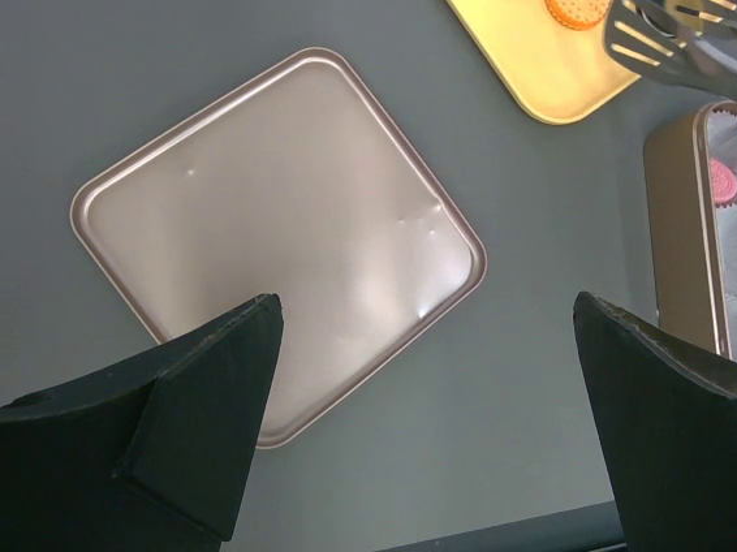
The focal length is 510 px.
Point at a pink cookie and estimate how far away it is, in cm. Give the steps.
Pixel: (724, 181)
Opposite edges: (722, 163), (727, 202)
Size in pixels = √((727 - 722)² + (202 - 163)²) = 39 px
Physical size ≈ 2.7 cm
Depth = focal length × physical size / size in pixels = 510 × 2.7 / 39 = 35.3 cm
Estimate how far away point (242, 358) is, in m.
0.12
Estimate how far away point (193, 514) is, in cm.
9.5
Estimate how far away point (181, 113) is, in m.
0.31
